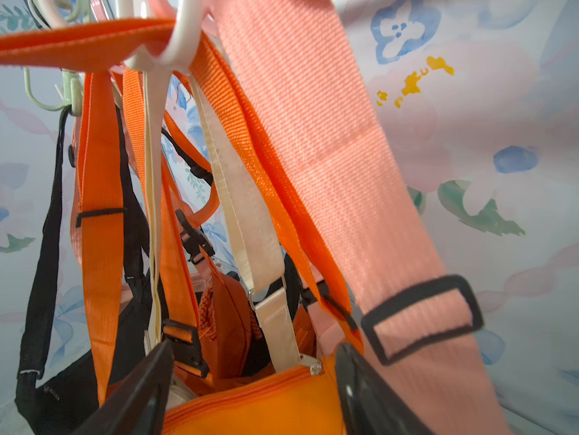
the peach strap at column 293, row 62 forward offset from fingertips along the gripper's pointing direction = 3.7 cm
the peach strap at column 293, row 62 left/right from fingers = Right 1.2 cm
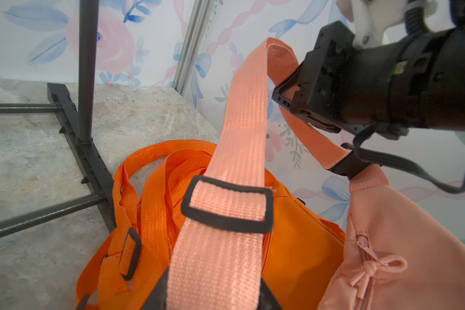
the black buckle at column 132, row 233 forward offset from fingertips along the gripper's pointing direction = 5.5 cm
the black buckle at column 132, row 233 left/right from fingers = Left 6.7 cm
